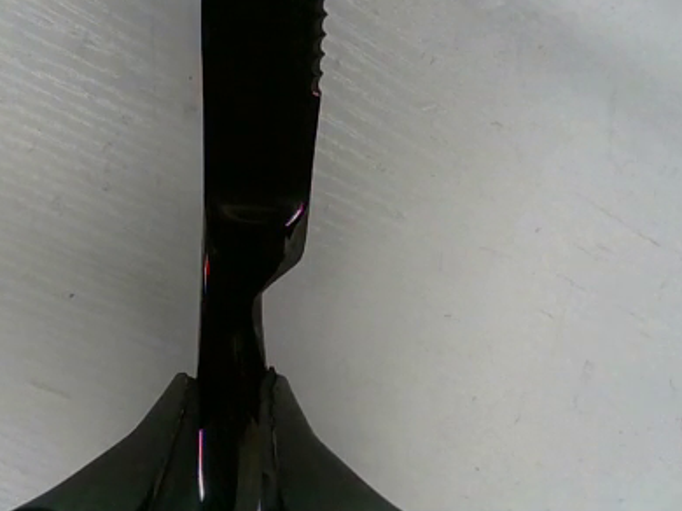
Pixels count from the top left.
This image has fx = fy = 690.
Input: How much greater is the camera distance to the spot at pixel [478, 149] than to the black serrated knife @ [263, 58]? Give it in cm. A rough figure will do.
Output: Something like 4 centimeters.
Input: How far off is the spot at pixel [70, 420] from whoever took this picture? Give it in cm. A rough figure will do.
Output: I'd estimate 17 centimeters.
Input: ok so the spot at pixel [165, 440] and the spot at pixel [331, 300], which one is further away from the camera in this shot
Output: The spot at pixel [331, 300].
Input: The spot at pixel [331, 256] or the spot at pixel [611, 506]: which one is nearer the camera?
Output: The nearer one is the spot at pixel [331, 256].
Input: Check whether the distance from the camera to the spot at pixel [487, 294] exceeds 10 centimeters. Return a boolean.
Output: true
